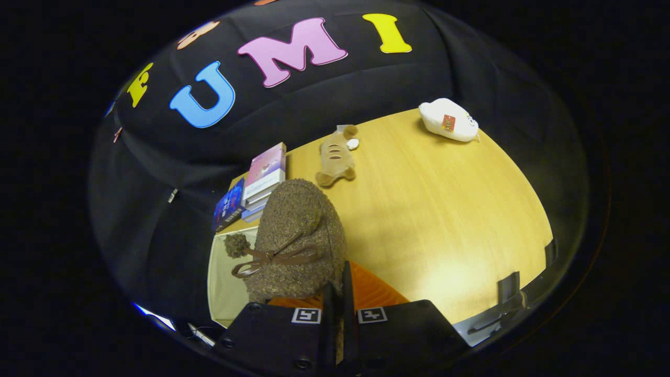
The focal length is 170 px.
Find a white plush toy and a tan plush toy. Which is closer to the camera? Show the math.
White plush toy: pixel (449, 120), depth ≈ 34.9 cm
Tan plush toy: pixel (336, 157), depth ≈ 49.1 cm
Comparison: 34.9 < 49.1
Closer: white plush toy
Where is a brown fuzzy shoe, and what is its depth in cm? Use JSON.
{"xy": [298, 241], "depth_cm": 11.5}
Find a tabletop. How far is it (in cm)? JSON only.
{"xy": [449, 225], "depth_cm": 31.4}
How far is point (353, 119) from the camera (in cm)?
70.8
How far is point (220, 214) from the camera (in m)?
0.572
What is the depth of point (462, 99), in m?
0.611
